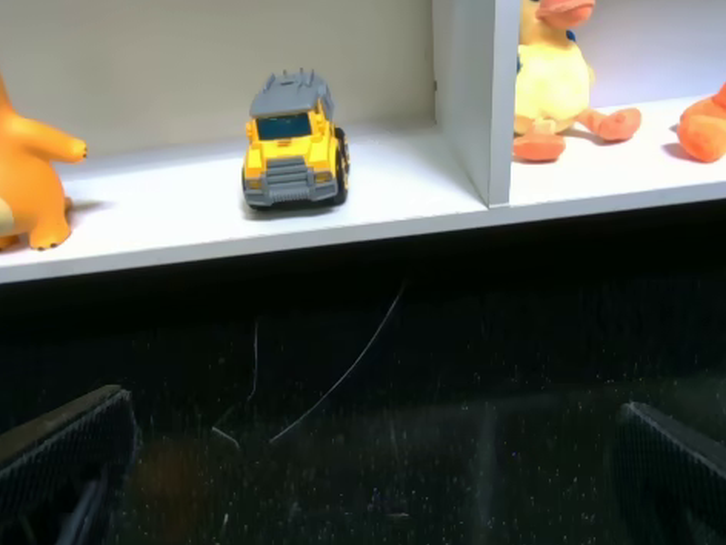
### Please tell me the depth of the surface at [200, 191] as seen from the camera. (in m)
0.360 m

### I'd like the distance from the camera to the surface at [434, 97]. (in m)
0.444 m

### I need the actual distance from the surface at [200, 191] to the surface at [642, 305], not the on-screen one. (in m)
0.323 m

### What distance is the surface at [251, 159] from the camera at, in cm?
29.3 cm

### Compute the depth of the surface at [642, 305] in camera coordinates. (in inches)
13.8 in

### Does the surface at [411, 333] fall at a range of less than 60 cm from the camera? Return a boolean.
True

